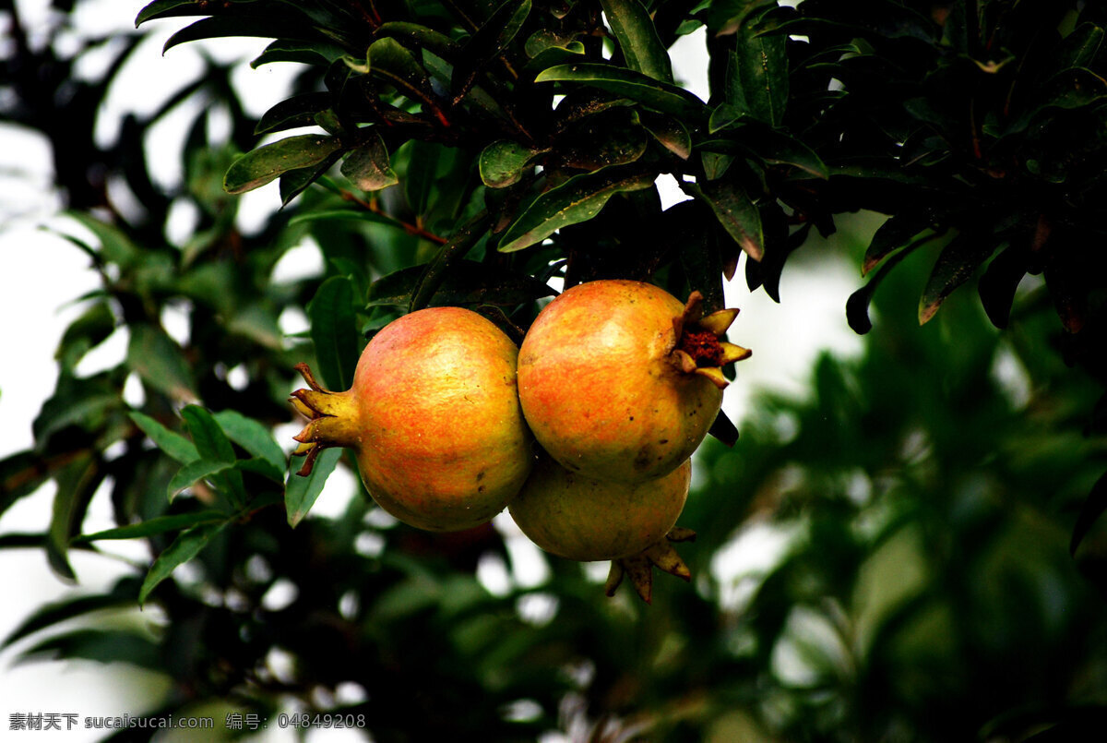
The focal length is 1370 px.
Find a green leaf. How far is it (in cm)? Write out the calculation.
Location: (459, 287)
Edges: (369, 292), (548, 287)
Size in pixels = √((548 - 369)² + (292 - 287)²) = 179 px
Physical size ≈ 8.0 cm
Depth = focal length · physical size / size in pixels = 1370 · 8.0 / 179 = 61.2 cm
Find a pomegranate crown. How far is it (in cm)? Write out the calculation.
Location: (321, 419)
Edges: (306, 365), (310, 473)
Size in pixels = √((310 - 306)² + (473 - 365)²) = 108 px
Physical size ≈ 4.5 cm
Depth = focal length · physical size / size in pixels = 1370 · 4.5 / 108 = 57.1 cm
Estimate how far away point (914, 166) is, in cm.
55.7
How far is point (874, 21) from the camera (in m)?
0.527
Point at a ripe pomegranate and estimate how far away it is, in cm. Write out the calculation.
Location: (427, 420)
Edges: (299, 365), (522, 482)
Size in pixels = √((522 - 299)² + (482 - 365)²) = 252 px
Physical size ≈ 10.2 cm
Depth = focal length · physical size / size in pixels = 1370 · 10.2 / 252 = 55.5 cm
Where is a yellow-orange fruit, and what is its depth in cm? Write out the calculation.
Location: (624, 377)
Edges: (524, 406), (745, 349)
Size in pixels = √((745 - 524)² + (406 - 349)²) = 228 px
Physical size ≈ 8.9 cm
Depth = focal length · physical size / size in pixels = 1370 · 8.9 / 228 = 53.5 cm
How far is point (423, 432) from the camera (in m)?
0.546
